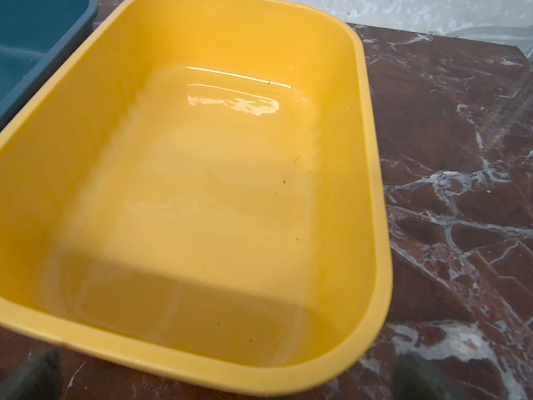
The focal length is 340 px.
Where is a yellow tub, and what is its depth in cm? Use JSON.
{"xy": [165, 228], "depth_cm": 19.7}
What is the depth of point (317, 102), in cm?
26.8
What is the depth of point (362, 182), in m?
0.151
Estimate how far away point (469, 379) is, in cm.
16.2
